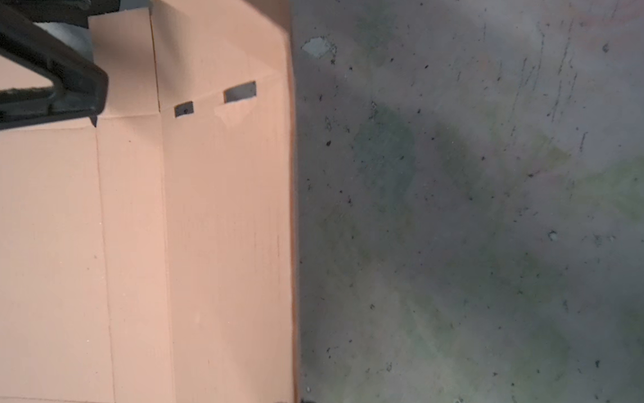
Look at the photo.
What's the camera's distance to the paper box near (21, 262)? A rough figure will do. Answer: 7 inches.
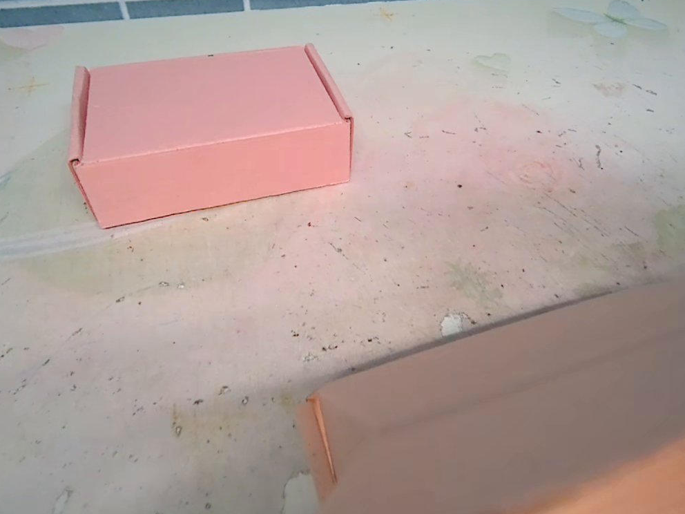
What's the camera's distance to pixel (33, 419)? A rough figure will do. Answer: 8 inches.
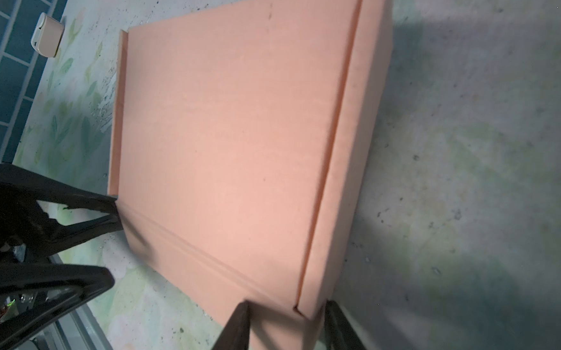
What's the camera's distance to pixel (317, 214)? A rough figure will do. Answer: 3 inches.
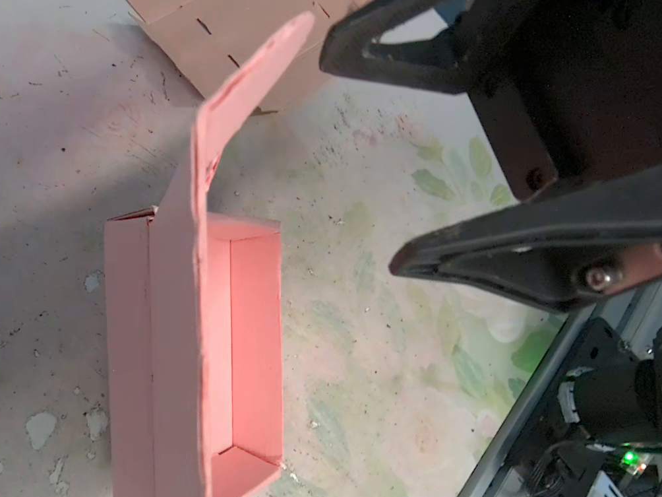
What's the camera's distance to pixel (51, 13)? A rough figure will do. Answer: 14 inches.
